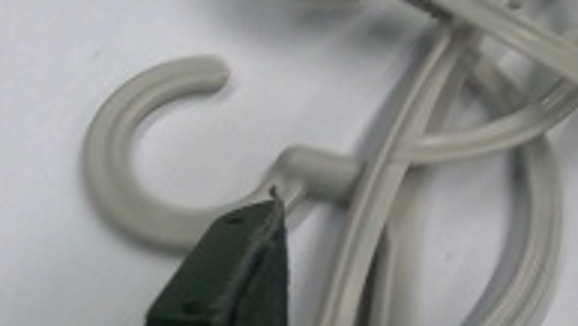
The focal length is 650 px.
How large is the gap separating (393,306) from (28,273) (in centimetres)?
9.6

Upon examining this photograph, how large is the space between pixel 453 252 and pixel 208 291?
0.12 meters

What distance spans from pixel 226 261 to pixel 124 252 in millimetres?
105

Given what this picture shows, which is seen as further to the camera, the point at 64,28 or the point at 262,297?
the point at 64,28

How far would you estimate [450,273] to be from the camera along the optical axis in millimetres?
178

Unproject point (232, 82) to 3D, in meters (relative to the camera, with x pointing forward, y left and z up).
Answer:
(0.217, 0.017, 0.026)

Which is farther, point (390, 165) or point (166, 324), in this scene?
point (390, 165)

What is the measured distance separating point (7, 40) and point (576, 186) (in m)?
0.19

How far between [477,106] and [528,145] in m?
0.02

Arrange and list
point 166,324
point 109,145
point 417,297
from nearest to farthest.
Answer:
point 166,324, point 417,297, point 109,145

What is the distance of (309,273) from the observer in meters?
0.18

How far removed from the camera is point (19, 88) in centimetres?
21.6

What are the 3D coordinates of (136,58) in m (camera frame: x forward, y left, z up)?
(0.223, 0.048, 0.033)

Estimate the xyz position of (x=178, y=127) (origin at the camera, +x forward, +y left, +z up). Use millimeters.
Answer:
(207, 33, 10)

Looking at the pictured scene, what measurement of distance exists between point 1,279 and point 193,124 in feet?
0.22

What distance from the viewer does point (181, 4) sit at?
0.24 metres

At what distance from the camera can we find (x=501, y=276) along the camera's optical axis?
0.18 m

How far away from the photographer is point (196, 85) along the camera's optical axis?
21.2 centimetres

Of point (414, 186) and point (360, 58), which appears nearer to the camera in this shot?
point (414, 186)

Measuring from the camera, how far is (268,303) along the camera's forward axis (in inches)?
3.58

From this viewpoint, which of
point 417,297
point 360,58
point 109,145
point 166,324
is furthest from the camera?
point 360,58

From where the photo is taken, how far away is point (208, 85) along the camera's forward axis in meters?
0.21

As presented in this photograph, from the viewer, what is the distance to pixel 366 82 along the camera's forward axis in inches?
8.56
